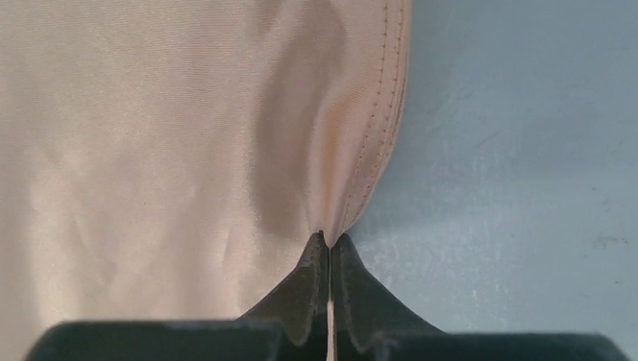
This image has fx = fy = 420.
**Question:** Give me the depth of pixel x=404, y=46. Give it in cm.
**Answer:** Around 11.3 cm.

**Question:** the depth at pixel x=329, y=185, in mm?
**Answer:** Roughly 135 mm.

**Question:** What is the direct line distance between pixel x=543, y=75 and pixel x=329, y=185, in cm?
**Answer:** roughly 7.0 cm

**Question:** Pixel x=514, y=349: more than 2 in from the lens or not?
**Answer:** no

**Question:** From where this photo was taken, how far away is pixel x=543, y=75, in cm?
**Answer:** Pixel x=543, y=75 sits about 11.3 cm away.

